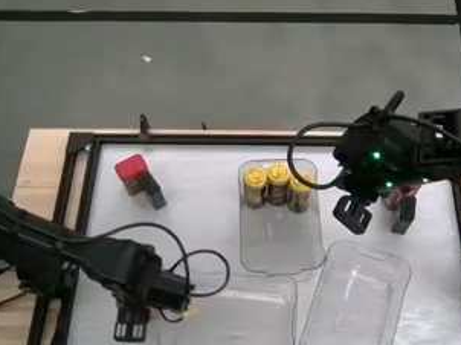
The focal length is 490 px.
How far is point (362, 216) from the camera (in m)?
0.68
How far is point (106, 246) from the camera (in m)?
0.71
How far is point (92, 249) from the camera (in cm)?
70.7
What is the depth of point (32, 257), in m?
0.87
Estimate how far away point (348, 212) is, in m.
0.67
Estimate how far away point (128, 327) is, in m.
0.86
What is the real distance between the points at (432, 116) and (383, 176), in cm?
10.3
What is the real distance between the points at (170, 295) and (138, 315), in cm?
13.9
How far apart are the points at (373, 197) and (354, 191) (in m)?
0.04
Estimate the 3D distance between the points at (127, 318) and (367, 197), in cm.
48.3
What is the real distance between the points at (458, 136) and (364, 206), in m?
0.17
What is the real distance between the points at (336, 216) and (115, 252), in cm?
32.7
